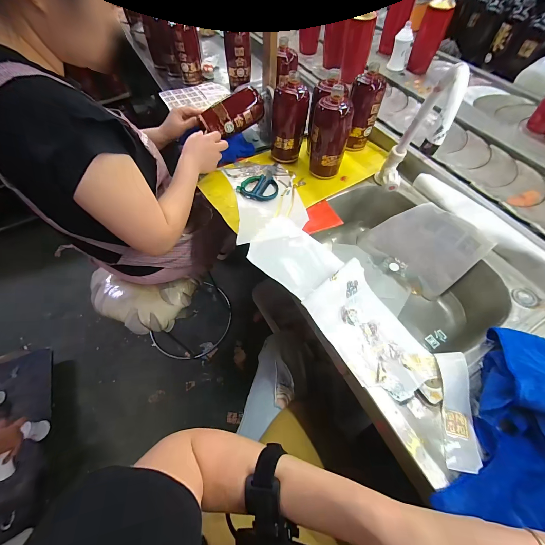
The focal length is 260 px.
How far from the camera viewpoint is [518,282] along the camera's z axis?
1.728 feet

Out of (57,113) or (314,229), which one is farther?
(314,229)

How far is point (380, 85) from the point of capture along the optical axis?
614 mm

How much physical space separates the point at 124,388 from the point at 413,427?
112.0cm

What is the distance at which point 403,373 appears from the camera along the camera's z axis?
0.412m

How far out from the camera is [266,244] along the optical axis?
0.545 m

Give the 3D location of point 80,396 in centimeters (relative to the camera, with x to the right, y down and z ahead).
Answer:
(-76.9, 49.6, 102.9)

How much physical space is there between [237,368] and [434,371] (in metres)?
0.832

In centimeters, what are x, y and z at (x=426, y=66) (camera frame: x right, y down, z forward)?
(54.8, -73.3, 91.1)

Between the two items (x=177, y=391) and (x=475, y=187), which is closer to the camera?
(x=475, y=187)

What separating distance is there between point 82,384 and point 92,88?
129.9 cm

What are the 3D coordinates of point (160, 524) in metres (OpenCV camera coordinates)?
(-0.126, 0.283, 0.288)

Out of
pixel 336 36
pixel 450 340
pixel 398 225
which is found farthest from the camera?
pixel 336 36

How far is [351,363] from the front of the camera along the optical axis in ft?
1.379

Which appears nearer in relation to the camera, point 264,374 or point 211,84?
point 264,374

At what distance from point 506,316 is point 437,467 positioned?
32.3 centimetres

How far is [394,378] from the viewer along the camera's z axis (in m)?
0.409

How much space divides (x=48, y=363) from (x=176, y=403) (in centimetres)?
53.9

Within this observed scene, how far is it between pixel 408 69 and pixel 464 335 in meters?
0.960

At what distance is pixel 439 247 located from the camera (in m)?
0.605

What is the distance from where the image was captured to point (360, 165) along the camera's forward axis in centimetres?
68.5

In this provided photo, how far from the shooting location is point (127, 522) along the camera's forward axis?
269 mm

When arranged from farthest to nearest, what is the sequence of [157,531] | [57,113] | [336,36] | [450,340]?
1. [336,36]
2. [450,340]
3. [57,113]
4. [157,531]
